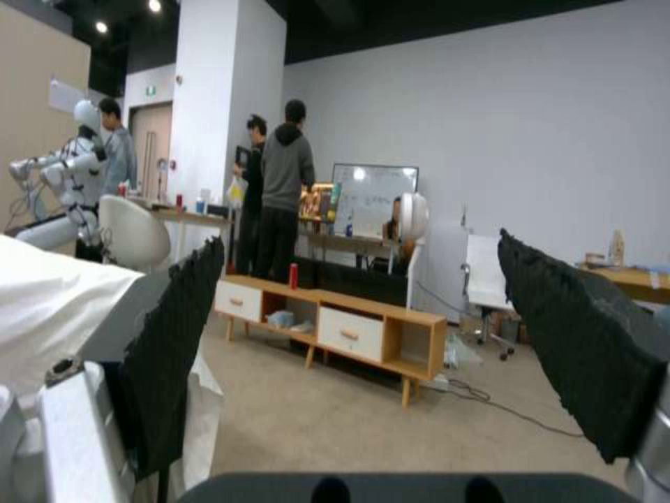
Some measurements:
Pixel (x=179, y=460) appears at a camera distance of 878 mm.
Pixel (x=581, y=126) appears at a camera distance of 3895 mm.
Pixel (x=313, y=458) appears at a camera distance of 1337 mm.
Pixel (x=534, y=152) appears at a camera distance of 4125 mm.
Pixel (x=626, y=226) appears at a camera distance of 3666 mm.
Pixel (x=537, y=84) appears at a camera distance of 4125 mm.
